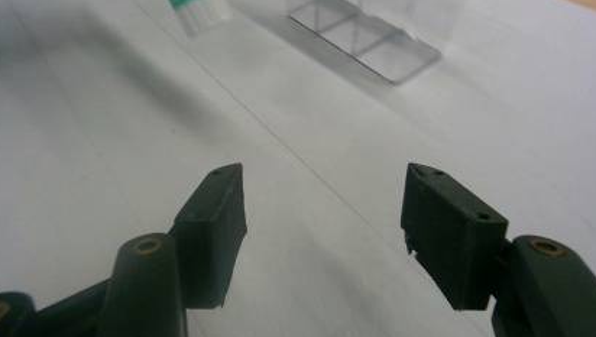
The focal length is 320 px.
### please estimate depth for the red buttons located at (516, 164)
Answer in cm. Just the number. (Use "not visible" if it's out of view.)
not visible

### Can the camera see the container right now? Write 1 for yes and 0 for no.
1

